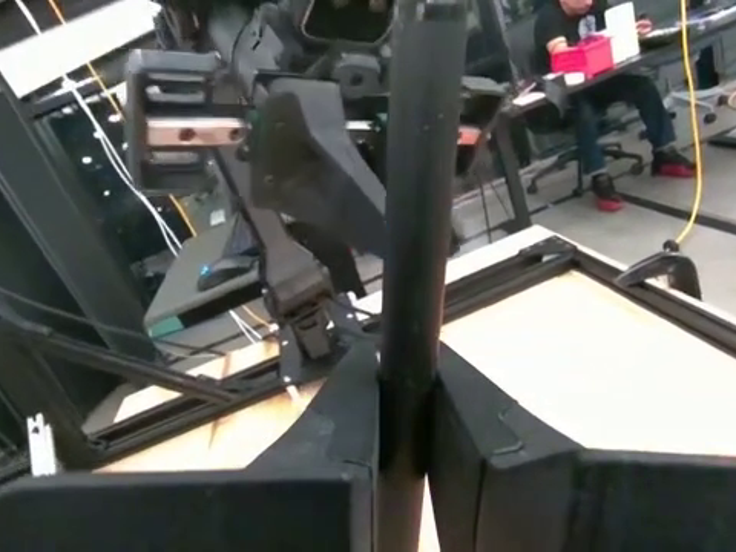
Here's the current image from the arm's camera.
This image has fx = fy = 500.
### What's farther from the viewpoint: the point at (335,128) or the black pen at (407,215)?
The point at (335,128)

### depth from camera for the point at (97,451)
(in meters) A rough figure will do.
0.66 meters

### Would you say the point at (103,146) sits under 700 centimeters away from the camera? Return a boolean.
True

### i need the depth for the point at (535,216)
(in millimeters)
3285 millimeters

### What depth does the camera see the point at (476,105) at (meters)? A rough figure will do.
0.26 meters

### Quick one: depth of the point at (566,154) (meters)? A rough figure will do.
3.58 meters

